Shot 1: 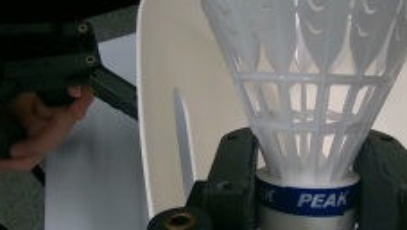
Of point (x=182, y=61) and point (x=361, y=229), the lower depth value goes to point (x=361, y=229).
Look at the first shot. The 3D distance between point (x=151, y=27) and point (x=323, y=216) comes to 14.7 centimetres.
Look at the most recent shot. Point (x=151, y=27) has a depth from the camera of 20.3 centimetres.
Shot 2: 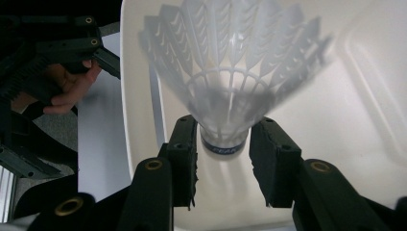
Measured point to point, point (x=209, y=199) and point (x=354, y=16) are 26.6 centimetres apart.
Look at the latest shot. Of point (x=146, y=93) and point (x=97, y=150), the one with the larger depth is point (x=97, y=150).
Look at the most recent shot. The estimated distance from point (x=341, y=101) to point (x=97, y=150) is 30.4 centimetres.
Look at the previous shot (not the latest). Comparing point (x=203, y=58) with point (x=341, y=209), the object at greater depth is point (x=203, y=58).
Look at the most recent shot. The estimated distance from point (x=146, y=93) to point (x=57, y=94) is 14.7 centimetres.
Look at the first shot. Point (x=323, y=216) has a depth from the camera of 8.3 centimetres.
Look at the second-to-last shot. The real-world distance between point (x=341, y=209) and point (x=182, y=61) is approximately 15.8 centimetres.
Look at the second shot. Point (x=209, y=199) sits 22.7 centimetres from the camera.
